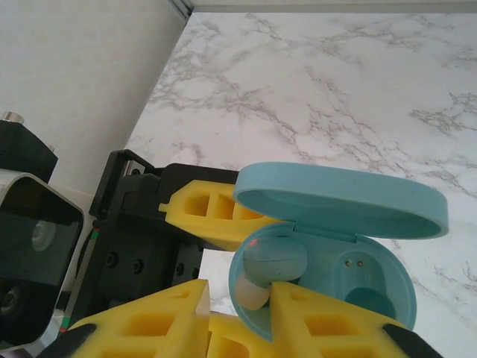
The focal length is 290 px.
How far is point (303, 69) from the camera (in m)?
0.524
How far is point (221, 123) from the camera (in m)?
0.575
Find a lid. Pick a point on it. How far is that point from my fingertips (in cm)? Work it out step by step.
Where the fingertips would meet: at (242, 289), depth ≈ 9.4 cm
Lid: at (325, 198), depth ≈ 7.1 cm
Forward = object depth - fingertip depth = 7.1 - 9.4 = -2.3 cm
Right of the fingertips ≈ 2.0 cm
Down from the fingertips ≈ -3.1 cm
Straight-line distance = √(forward² + right² + down²) = √((-2.3)² + 2.0² + (-3.1)²) = 4.3 cm
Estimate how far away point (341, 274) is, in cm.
9.6
